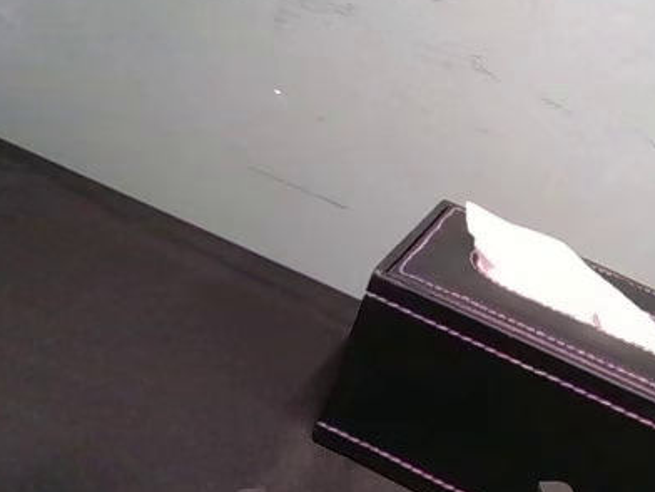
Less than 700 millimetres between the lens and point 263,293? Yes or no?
yes
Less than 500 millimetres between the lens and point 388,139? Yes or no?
no
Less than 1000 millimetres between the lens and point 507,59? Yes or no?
yes
